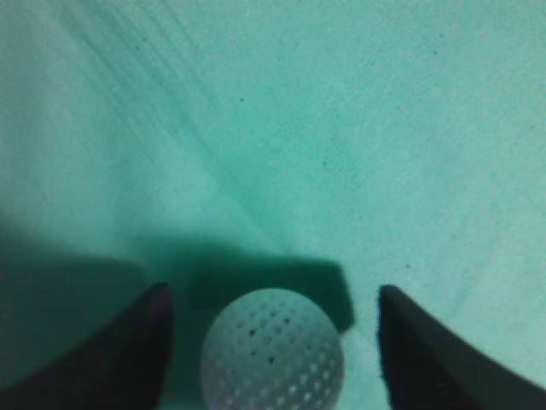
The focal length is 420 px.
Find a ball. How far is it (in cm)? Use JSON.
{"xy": [273, 352], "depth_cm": 11.5}
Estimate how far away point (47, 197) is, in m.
0.153
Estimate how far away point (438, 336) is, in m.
0.088
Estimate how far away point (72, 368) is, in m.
0.073
